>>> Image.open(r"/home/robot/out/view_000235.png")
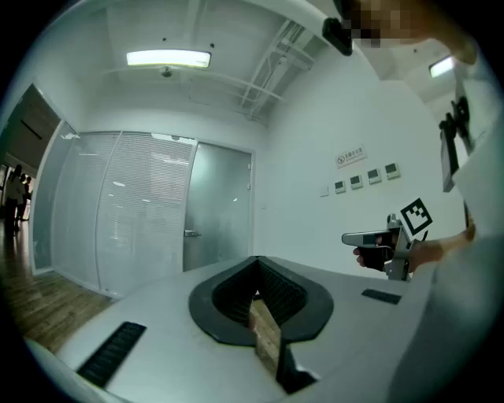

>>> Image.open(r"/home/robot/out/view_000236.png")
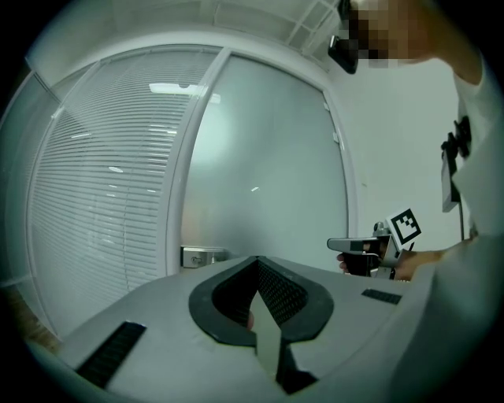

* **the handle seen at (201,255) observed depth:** 0.4 meters.
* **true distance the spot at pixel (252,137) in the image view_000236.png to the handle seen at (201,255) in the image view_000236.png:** 0.5 meters.
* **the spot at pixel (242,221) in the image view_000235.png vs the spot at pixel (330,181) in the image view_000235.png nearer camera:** The spot at pixel (330,181) in the image view_000235.png.
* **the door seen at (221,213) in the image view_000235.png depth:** 1.5 meters.
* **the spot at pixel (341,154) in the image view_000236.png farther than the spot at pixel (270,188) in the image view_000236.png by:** 0.2 meters.
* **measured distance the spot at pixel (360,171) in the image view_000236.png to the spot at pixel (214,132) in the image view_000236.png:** 1.0 meters.
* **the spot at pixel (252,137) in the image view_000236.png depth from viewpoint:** 0.5 meters.
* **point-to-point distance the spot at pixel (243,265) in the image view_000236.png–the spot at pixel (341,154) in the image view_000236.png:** 0.9 meters.
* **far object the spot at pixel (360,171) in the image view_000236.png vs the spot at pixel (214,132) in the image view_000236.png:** The spot at pixel (360,171) in the image view_000236.png.
